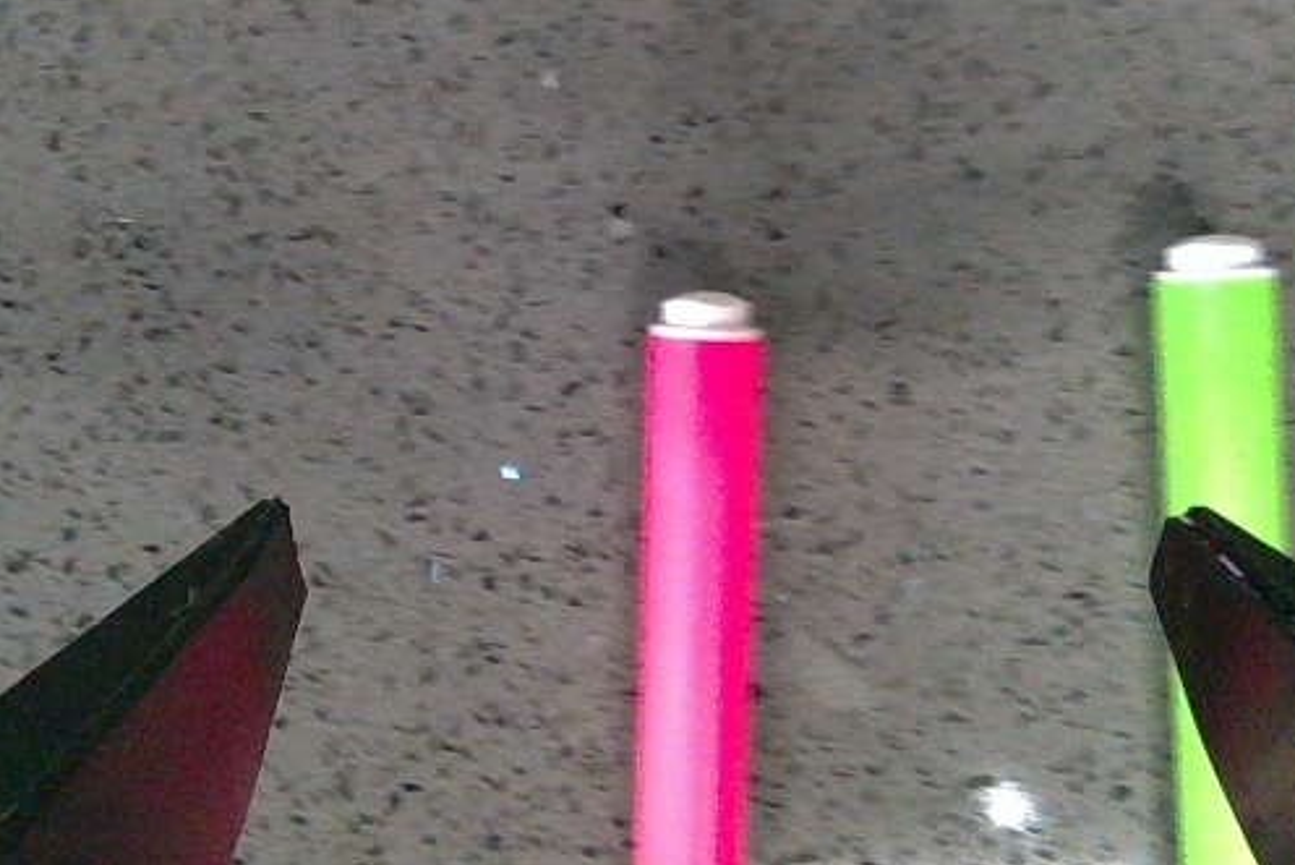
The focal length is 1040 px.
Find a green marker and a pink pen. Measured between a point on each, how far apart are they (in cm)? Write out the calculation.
Green marker: pixel (1217, 367), depth ≈ 14.0 cm
Pink pen: pixel (703, 448), depth ≈ 13.7 cm
Gap in the image plane ≈ 7.1 cm
Depth gap = 14.0 − 13.7 = 0.3 cm
Straight-line distance = √(gap in the image plane² + depth gap²) = √(7.1² + 0.3²) = 7.1 cm
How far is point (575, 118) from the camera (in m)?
0.15
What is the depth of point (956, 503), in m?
0.15
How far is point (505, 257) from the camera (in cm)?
14.7
